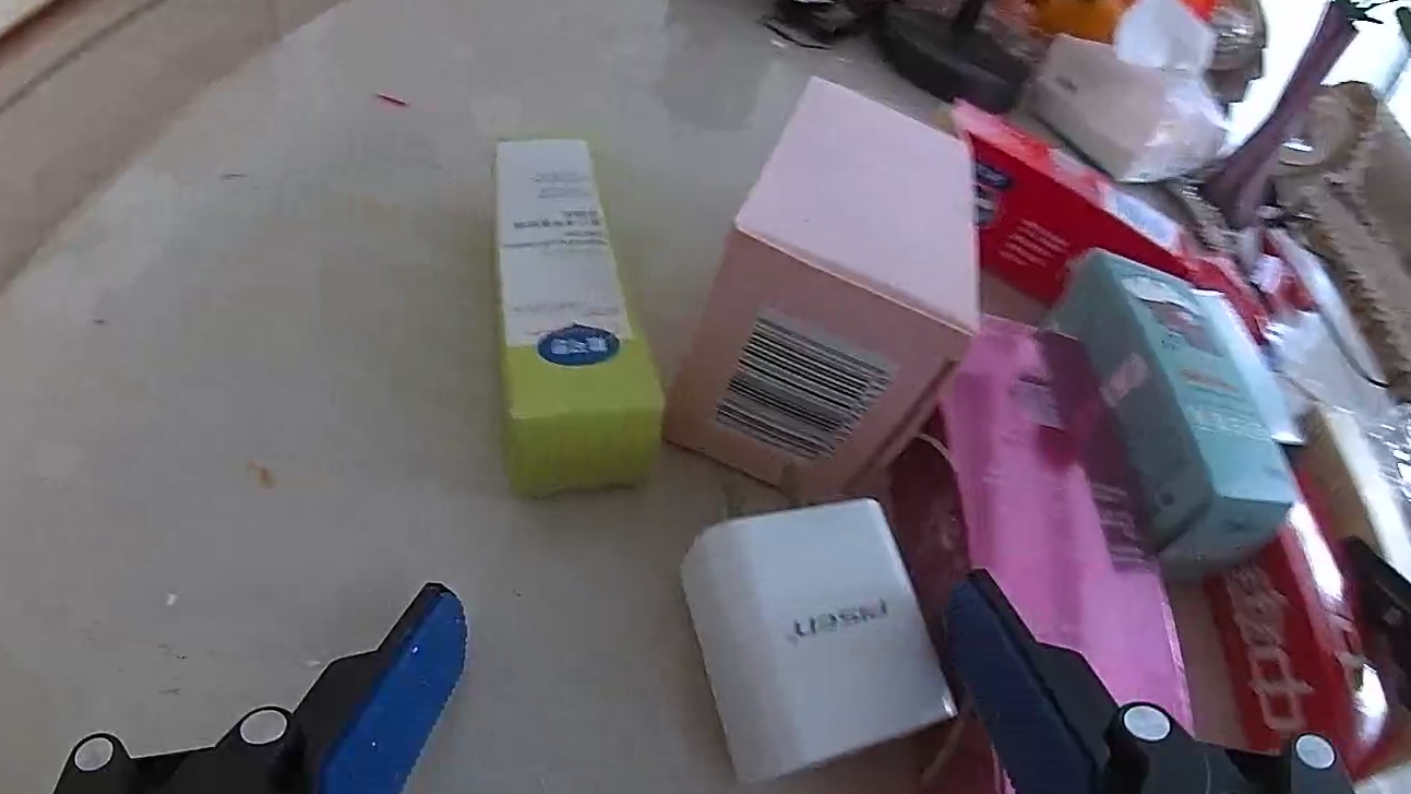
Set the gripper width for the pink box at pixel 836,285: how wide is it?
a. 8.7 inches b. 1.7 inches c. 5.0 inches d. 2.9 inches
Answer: b
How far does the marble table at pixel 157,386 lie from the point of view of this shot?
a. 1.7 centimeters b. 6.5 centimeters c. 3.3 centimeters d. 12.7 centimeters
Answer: d
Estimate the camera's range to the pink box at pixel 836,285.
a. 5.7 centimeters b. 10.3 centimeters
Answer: b
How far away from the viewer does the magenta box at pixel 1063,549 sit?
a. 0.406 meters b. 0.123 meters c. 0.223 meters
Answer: b
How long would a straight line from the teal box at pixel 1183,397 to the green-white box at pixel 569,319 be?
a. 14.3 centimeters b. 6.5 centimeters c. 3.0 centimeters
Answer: a
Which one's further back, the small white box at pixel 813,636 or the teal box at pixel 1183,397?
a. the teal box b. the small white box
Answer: a
